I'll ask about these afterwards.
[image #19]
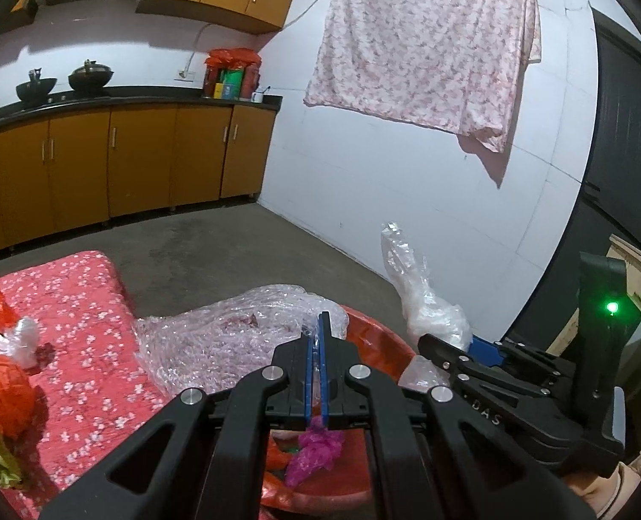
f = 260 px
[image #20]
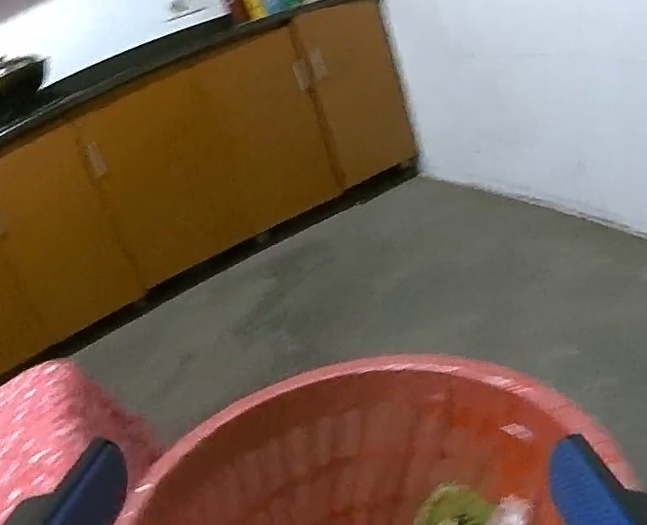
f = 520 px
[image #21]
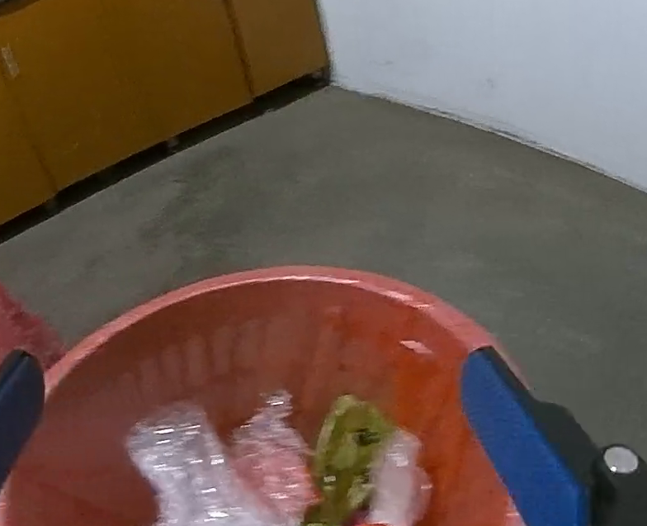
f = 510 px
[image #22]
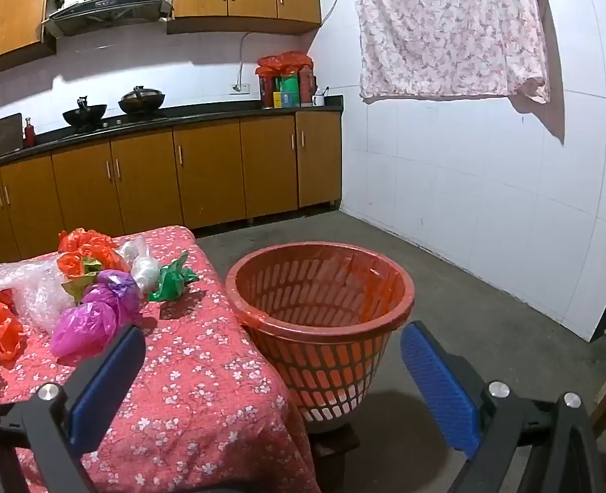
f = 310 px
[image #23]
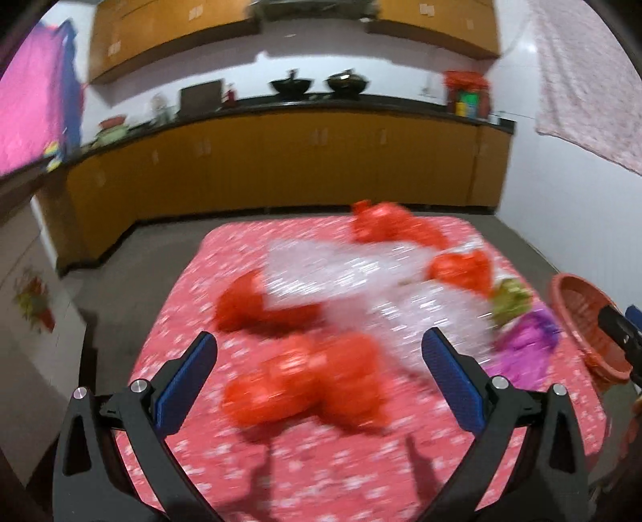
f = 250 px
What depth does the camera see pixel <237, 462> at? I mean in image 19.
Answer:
about 43 millimetres
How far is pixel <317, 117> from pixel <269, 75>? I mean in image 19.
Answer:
about 656 millimetres
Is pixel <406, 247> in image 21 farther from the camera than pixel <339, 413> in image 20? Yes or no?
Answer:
yes
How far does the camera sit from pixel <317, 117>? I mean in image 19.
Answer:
about 1458 millimetres
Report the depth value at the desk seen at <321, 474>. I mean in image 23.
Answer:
about 132 millimetres
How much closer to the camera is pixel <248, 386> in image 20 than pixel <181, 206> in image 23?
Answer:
406 millimetres
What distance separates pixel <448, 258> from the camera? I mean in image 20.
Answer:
about 1408 millimetres
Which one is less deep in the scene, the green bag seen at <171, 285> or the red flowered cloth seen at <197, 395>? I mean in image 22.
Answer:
the red flowered cloth
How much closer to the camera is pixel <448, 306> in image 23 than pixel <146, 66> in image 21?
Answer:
1303 millimetres
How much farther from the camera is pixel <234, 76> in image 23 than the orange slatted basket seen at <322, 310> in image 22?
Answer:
901 millimetres
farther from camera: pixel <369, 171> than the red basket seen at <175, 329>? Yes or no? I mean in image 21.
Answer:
yes
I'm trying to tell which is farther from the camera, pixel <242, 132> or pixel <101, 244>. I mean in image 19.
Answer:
pixel <242, 132>
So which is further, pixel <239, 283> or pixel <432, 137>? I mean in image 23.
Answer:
pixel <432, 137>
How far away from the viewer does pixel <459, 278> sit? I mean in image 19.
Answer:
about 1160 millimetres
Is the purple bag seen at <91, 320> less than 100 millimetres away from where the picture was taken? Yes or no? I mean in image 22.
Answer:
no
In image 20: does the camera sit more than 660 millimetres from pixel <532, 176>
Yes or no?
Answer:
yes
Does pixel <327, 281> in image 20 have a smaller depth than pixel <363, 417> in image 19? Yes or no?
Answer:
no
